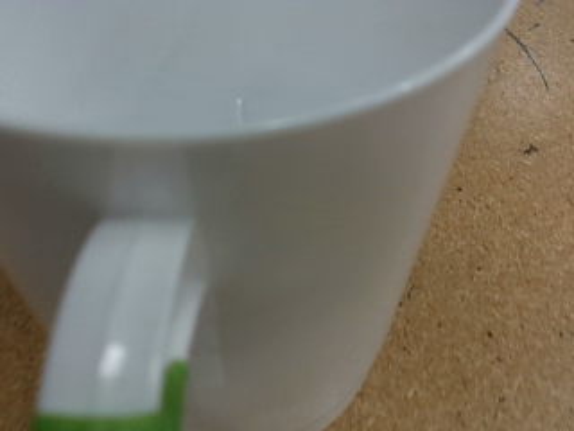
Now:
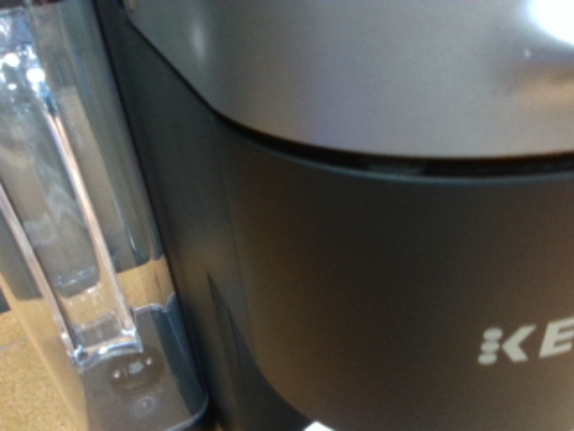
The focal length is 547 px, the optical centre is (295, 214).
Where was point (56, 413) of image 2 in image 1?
out of view
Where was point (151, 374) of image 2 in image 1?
out of view
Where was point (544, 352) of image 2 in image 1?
out of view
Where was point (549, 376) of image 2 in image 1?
out of view
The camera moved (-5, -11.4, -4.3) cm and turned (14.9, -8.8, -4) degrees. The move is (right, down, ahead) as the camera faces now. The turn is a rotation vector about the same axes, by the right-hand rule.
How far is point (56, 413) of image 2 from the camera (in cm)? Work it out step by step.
Same point in image 1: out of view, so can't triangulate
Estimated depth: about 38.4 cm
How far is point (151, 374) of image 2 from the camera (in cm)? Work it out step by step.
Same point in image 1: out of view, so can't triangulate
Estimated depth: about 31.1 cm
